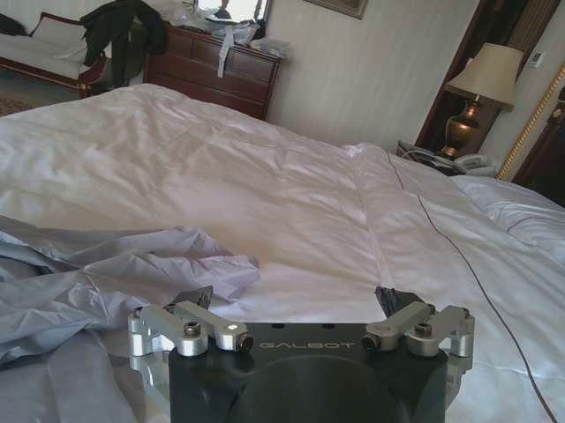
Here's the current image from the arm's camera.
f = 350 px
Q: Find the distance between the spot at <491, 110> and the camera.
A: 2335 millimeters.
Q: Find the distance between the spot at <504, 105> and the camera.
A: 2096 millimeters.
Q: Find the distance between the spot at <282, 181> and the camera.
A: 1070 millimeters.
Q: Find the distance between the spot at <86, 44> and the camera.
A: 2893 millimeters.
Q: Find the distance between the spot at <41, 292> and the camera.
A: 368 millimeters.
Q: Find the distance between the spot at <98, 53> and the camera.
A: 2761 millimeters.
